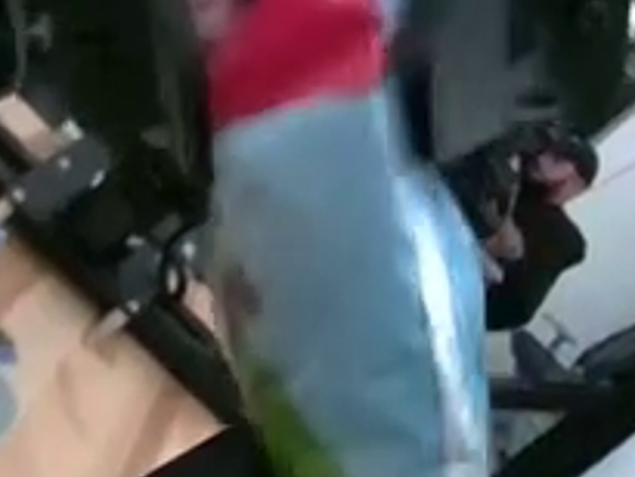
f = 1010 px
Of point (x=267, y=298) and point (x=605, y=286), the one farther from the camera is point (x=605, y=286).
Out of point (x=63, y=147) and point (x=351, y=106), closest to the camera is point (x=351, y=106).
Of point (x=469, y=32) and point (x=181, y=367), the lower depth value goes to point (x=469, y=32).
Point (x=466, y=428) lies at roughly 10.5 centimeters from the camera.
